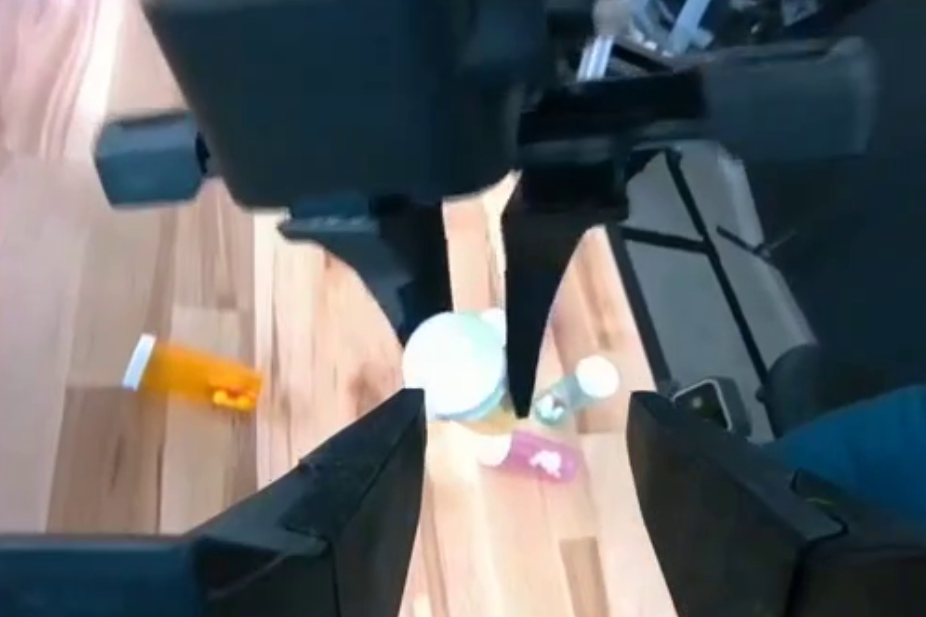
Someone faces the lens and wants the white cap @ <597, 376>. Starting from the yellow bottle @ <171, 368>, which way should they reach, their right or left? left
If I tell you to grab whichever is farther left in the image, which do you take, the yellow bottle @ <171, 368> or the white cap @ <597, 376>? the yellow bottle
